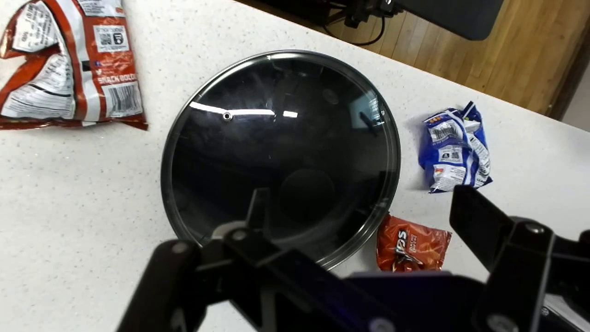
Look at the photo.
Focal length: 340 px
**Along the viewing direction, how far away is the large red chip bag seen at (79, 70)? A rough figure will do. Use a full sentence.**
The image puts the large red chip bag seen at (79, 70) at a depth of 30 cm.

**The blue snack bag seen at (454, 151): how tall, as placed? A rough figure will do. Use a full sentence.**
In this pose, the height of the blue snack bag seen at (454, 151) is 6 cm.

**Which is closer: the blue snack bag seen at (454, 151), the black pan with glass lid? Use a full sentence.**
Between the blue snack bag seen at (454, 151) and the black pan with glass lid, the one that comes first in depth is the black pan with glass lid.

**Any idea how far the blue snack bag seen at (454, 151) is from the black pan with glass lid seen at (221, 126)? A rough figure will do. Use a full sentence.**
The black pan with glass lid seen at (221, 126) lies at a distance from the blue snack bag seen at (454, 151) of about 33 cm.

